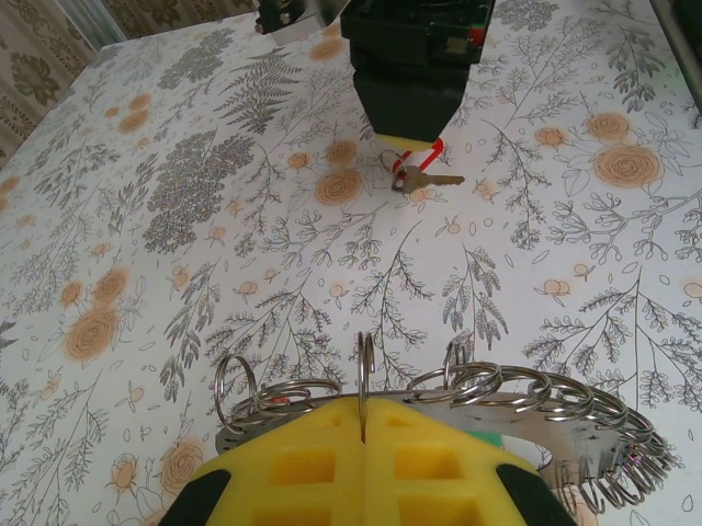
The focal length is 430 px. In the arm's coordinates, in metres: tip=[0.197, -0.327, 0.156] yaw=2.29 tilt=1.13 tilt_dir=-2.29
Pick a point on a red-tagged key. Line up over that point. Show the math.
Red-tagged key: pixel (417, 178)
Where the gripper would land: (443, 509)
Error right in the image: about 0.011 m (measured parallel to the ground, though from here the point appears left of the landing spot)
Error up in the image: about 0.219 m
Image right, in the arm's axes = (cos(yaw), sin(yaw)) = (cos(2.29), sin(2.29)) = (-0.659, 0.752)
Image up, in the arm's axes = (-sin(yaw), cos(yaw)) = (-0.752, -0.659)
Move = error right * image right + error up * image up = 0.011 * (-0.659, 0.752) + 0.219 * (-0.752, -0.659) = (-0.172, -0.136) m
New position = tip + move = (0.197, -0.327) + (-0.172, -0.136) = (0.025, -0.463) m
Distance to move = sqrt((-0.172)^2 + (-0.136)^2) = 0.219 m
Lined up to begin with (within 0.02 m)? 0.219 >= 0.02, so no
